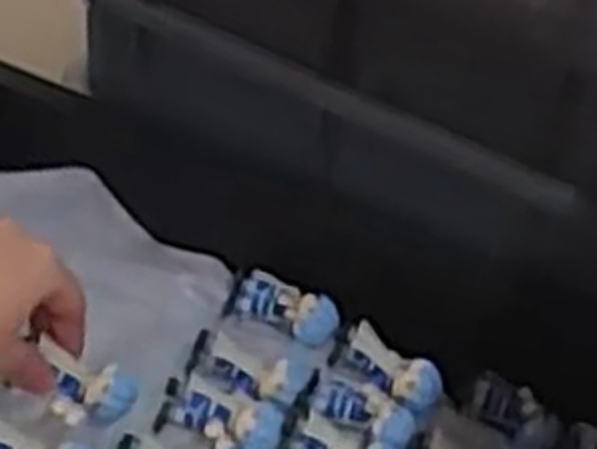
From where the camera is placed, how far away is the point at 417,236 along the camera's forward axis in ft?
2.40

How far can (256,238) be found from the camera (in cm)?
77.1

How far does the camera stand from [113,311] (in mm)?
738

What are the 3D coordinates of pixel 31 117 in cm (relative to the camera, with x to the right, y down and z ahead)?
(-15.7, -6.3, 78.7)

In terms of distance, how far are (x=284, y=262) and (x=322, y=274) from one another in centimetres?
2.3

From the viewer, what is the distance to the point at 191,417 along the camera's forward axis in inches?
26.63

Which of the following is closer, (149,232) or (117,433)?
(117,433)

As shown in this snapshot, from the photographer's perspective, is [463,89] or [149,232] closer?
[463,89]

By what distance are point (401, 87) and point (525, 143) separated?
0.07 metres

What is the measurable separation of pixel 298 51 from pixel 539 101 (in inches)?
5.71

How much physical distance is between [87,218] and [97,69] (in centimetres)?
8.8

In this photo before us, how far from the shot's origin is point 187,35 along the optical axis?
0.76 m

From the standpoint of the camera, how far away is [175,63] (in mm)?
766

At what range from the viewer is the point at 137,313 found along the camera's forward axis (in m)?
0.74

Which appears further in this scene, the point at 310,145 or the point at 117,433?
the point at 310,145

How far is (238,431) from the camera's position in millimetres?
670

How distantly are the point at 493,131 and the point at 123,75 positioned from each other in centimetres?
22.0

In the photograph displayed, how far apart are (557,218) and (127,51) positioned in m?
0.27

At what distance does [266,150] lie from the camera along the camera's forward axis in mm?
760

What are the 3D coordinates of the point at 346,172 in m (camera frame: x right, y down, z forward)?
(0.027, -0.029, 0.745)

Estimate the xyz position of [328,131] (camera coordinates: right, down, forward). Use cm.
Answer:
(1.7, -5.2, 74.1)
